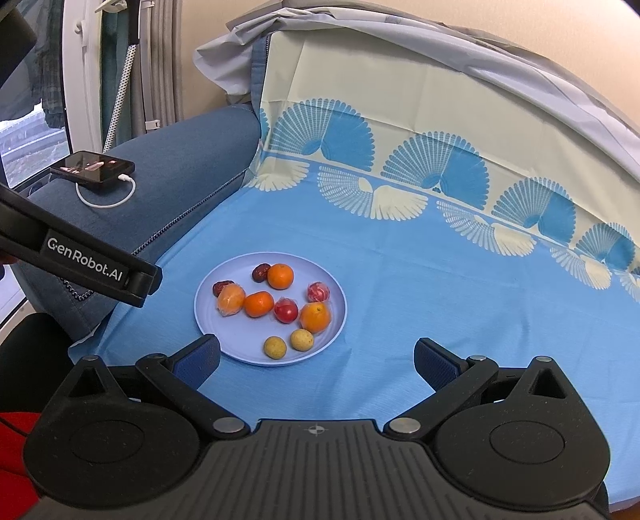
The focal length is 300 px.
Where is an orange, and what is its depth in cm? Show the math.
Location: (315, 317)
Edge pixels: (299, 318), (331, 318)
Size in the image = 331 - 299 = 32 px
True size ≈ 3.9 cm
Distance = focal length × true size / size in the image = 300 × 3.9 / 32 = 36.6 cm
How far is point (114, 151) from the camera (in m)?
0.411
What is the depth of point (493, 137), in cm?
58.3
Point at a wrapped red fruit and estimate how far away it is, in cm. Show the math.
Location: (286, 311)
Edge pixels: (273, 308), (298, 313)
Size in the image = √((298 - 273)² + (313 - 308)²) = 25 px
True size ≈ 3.2 cm
Distance = focal length × true size / size in the image = 300 × 3.2 / 25 = 38.4 cm
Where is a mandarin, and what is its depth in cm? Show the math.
Location: (259, 304)
Edge pixels: (255, 293), (263, 316)
Size in the image = √((263 - 255)² + (316 - 293)²) = 24 px
True size ≈ 3.0 cm
Distance = focal length × true size / size in the image = 300 × 3.0 / 24 = 37.5 cm
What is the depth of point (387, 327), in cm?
39.7
